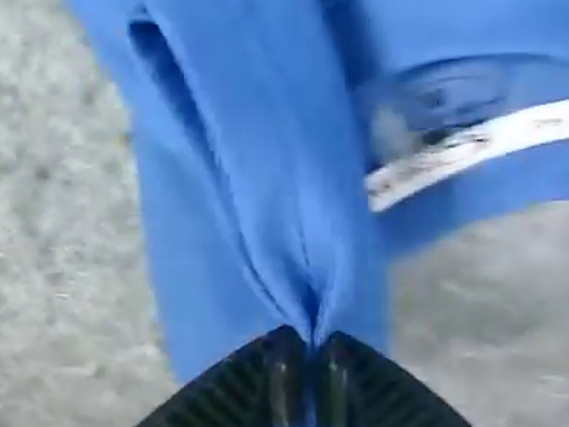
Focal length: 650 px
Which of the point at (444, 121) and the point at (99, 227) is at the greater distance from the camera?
The point at (99, 227), by depth.
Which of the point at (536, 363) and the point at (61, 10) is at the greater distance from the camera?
The point at (536, 363), by depth.
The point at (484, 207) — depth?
6.8 inches.
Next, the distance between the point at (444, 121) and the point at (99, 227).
I'd say 3.9 inches.
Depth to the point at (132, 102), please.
About 6.7 inches.
